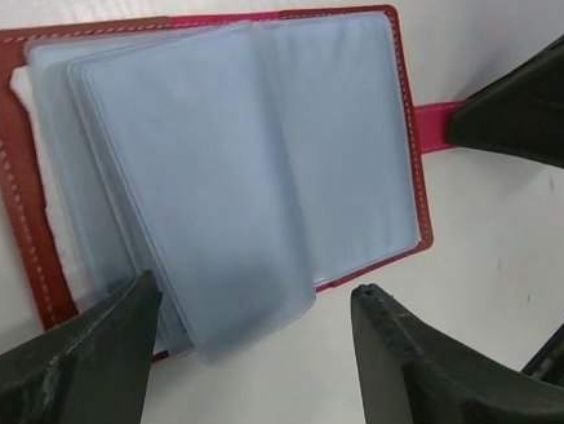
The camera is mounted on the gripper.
Depth comparison between the spot at pixel 562,89 and the spot at pixel 439,340: which is farther?
the spot at pixel 562,89
Find the distance between the spot at pixel 52,63 and the camera. Roughly is fine.
141 millimetres
Tell me the distance from the camera to the spot at pixel 522,166. Roughly is fine.
270 millimetres
